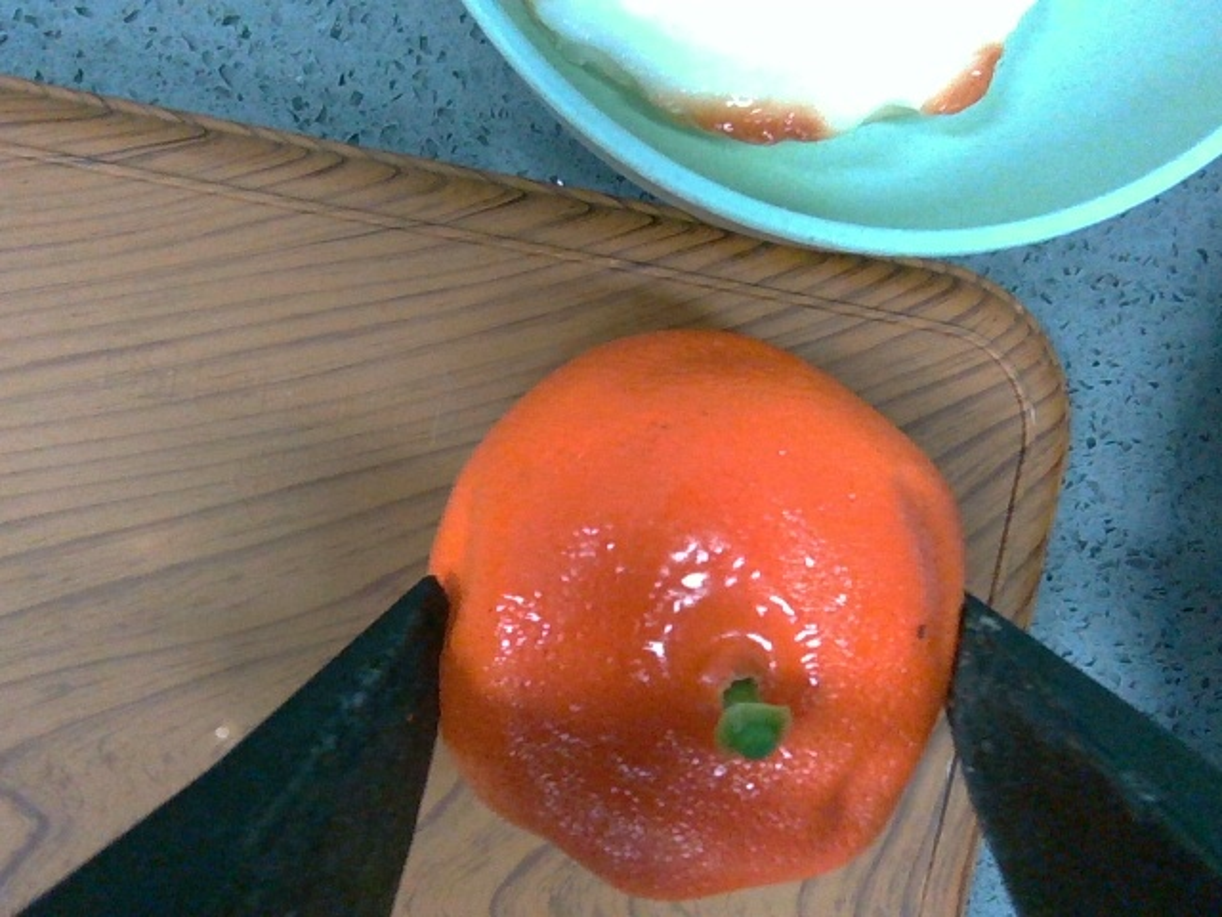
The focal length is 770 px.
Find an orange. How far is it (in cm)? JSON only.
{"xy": [697, 562], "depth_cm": 8.0}
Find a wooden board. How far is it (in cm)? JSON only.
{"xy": [270, 333], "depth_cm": 13.0}
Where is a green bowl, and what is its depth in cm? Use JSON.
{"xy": [1100, 109], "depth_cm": 11.4}
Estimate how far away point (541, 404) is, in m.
0.10
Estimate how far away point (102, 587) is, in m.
0.13
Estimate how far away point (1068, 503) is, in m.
0.16
